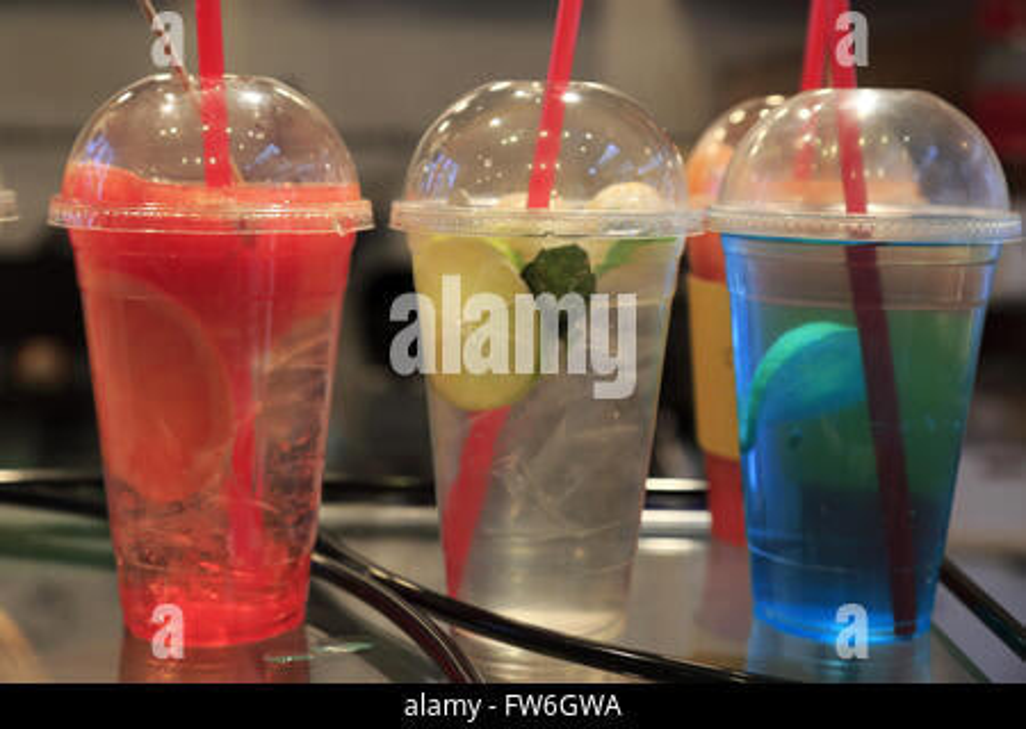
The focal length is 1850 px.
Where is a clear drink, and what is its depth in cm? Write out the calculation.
Location: (557, 456)
Endpoints: (520, 616), (603, 242)
Apparent span = √((603 - 520)² + (616 - 242)²) = 383 px
Real span ≈ 12.0 cm
Depth = focal length · real span / apparent span = 1850 · 12.0 / 383 = 58.0 cm
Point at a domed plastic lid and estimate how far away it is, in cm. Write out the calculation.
Location: (172, 165)
Endpoints: (69, 162), (354, 169)
Apparent span = √((354 - 69)² + (169 - 162)²) = 285 px
Real span ≈ 8.6 cm
Depth = focal length · real span / apparent span = 1850 · 8.6 / 285 = 55.8 cm
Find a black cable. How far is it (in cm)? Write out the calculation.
Location: (536, 634)
Endpoints: (318, 547), (778, 680)
Apparent span = √((778 - 318)² + (680 - 547)²) = 479 px
Real span ≈ 14.1 cm
Depth = focal length · real span / apparent span = 1850 · 14.1 / 479 = 54.5 cm
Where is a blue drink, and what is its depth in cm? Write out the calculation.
Location: (833, 427)
Endpoints: (833, 636), (883, 244)
Apparent span = √((883 - 833)² + (636 - 244)²) = 395 px
Real span ≈ 12.2 cm
Depth = focal length · real span / apparent span = 1850 · 12.2 / 395 = 57.1 cm
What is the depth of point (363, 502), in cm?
72.1
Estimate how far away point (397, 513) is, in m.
0.706
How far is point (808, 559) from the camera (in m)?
0.579
